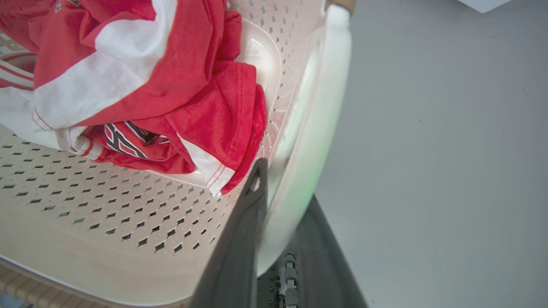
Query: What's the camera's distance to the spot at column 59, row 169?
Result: 203mm
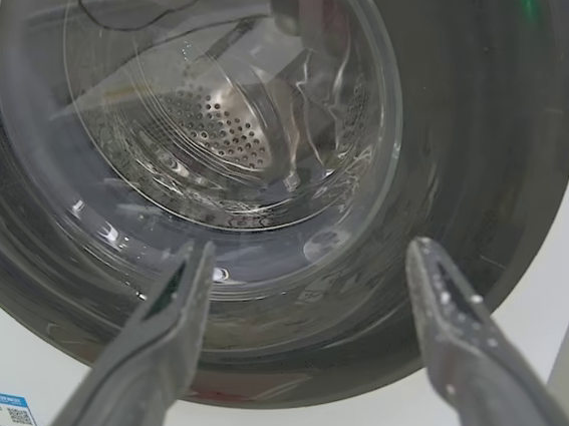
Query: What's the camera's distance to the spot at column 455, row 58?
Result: 283mm
